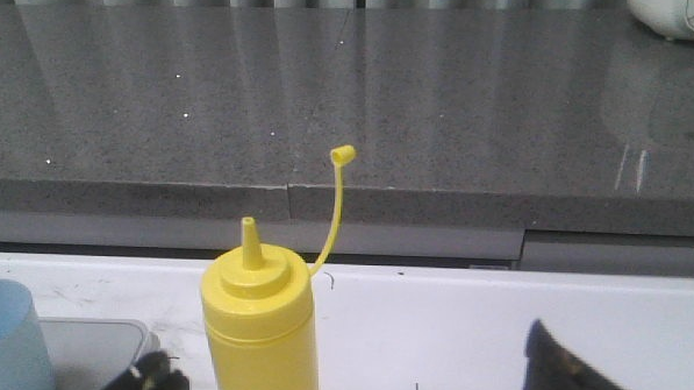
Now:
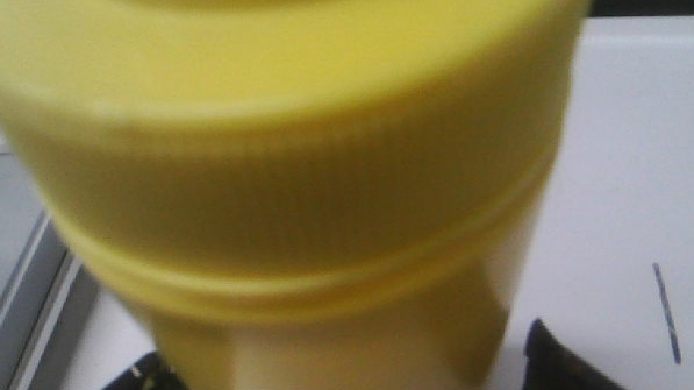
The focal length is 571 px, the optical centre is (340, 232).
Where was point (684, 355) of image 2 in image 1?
out of view
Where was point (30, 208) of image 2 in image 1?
[131, 346]
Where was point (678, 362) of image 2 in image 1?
out of view
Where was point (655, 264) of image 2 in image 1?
[416, 383]
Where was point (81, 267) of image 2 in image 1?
hidden
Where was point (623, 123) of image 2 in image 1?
[416, 318]
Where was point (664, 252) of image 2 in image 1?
[422, 378]
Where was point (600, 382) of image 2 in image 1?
on the gripper
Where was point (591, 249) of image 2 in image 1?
[390, 376]
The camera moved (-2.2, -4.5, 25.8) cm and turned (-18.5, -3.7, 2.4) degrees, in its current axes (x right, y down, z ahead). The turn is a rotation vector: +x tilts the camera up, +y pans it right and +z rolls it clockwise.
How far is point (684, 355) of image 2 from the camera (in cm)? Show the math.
Same point in image 1: out of view, so can't triangulate
Depth ≈ 19.1 cm
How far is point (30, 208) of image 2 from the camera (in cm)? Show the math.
Same point in image 1: (131, 346)
Lens distortion: small
Without the rotation = (131, 346) rotated by (18.5, 3.7, -2.4) degrees = (176, 167)
Parallax in x = 176 − 30 = 146 px
Pixels from centre = 176 − 340 = -164 px
Depth = (focal length × move right − pixels from centre × move ahead) / parallax = (571 × (-2.2) − (-164) × 25.8) / 146 = (-1256.2 − (-4231.2)) / 146 = 2975 / 146 = 20.4 cm
